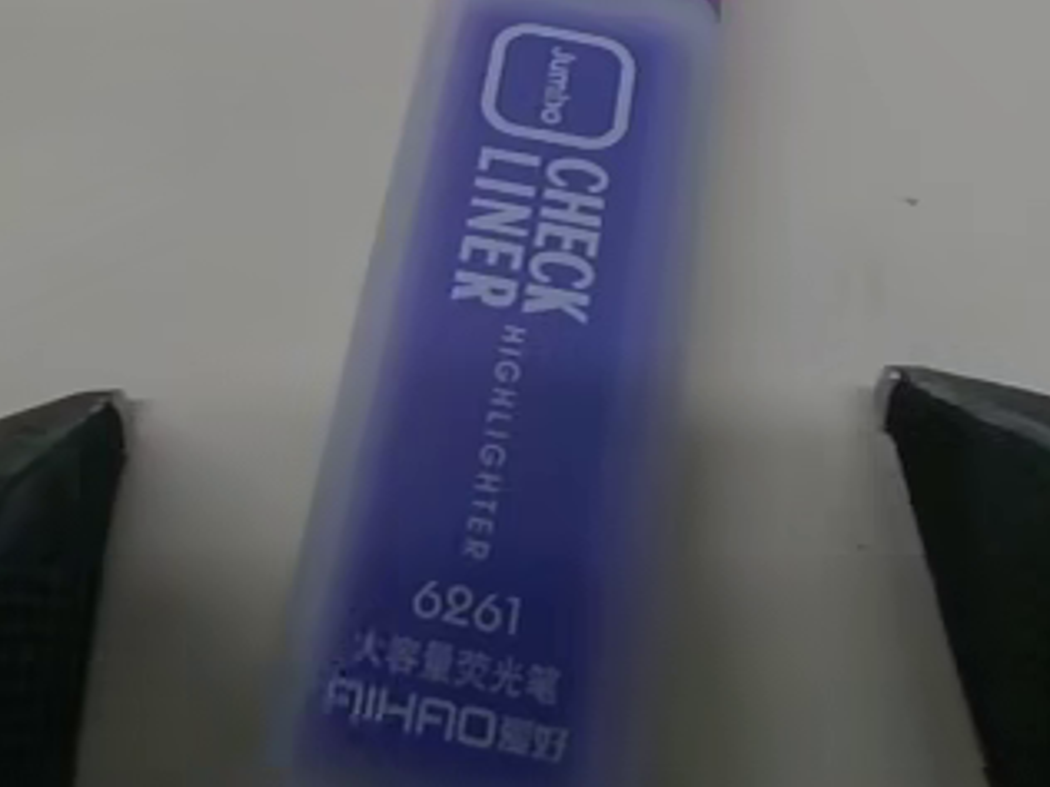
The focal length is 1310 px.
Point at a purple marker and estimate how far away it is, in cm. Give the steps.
Position in the image: (523, 356)
Endpoints: (355, 326), (682, 358)
Apparent size = √((682 − 355)² + (358 − 326)²) = 329 px
True size ≈ 2.4 cm
Depth = focal length × true size ÷ apparent size = 1310 × 2.4 ÷ 329 = 9.6 cm
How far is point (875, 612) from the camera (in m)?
0.10
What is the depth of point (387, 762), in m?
0.08
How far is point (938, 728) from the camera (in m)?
0.10
